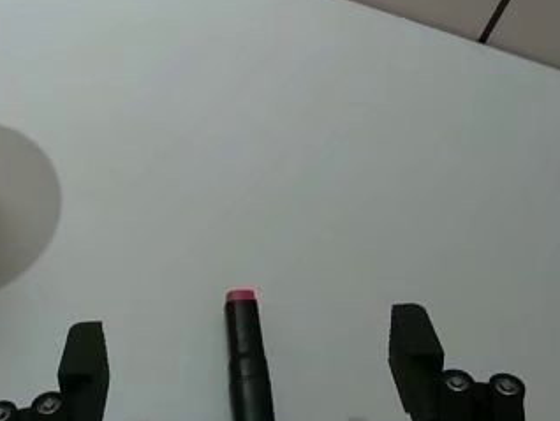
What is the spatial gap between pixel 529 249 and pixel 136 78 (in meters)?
0.217

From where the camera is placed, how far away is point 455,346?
1.056 ft

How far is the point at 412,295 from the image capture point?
1.081ft

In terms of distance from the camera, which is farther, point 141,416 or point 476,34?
point 476,34

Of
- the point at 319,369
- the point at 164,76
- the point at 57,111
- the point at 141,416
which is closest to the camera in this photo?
the point at 141,416

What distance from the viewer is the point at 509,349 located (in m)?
0.327

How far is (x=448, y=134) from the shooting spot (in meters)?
0.383

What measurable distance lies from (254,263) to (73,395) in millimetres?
170

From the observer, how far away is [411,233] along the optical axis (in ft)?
1.134

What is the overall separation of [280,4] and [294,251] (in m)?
0.165

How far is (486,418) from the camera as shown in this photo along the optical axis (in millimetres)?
153

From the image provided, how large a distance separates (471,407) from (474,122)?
0.263 metres

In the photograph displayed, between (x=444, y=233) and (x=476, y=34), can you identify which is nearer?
(x=444, y=233)

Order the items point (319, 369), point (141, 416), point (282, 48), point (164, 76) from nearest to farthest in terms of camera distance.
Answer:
point (141, 416) → point (319, 369) → point (164, 76) → point (282, 48)

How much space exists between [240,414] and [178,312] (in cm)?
5.1

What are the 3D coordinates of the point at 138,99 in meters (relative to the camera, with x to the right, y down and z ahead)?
(-0.073, -0.057, 0.351)

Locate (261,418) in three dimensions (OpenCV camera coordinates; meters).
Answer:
(-0.008, 0.078, 0.272)

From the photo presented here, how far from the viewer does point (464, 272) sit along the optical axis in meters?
0.341

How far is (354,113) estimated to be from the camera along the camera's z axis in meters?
0.376

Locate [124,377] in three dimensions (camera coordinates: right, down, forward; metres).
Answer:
(-0.063, 0.066, 0.282)

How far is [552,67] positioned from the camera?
425 mm

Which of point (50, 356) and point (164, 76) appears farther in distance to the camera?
point (164, 76)

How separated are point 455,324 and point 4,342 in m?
0.195
